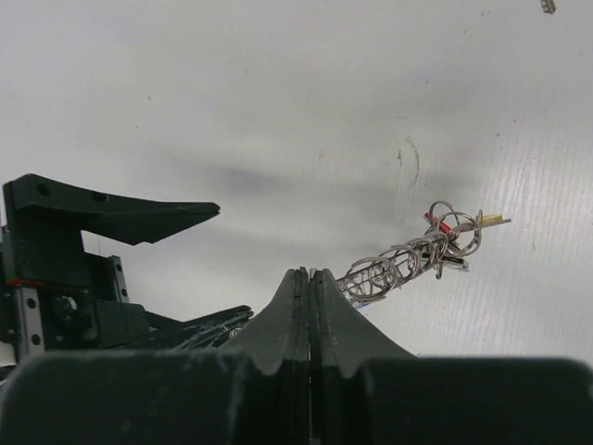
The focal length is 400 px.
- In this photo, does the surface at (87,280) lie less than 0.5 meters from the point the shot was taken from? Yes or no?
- Yes.
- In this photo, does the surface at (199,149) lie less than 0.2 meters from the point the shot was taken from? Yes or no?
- No.
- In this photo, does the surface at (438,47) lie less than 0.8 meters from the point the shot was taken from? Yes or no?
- Yes.
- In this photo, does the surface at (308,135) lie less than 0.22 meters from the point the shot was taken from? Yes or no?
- No.
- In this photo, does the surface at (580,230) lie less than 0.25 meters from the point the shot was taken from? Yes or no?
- No.
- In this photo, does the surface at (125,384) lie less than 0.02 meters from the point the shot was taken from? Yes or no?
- No.
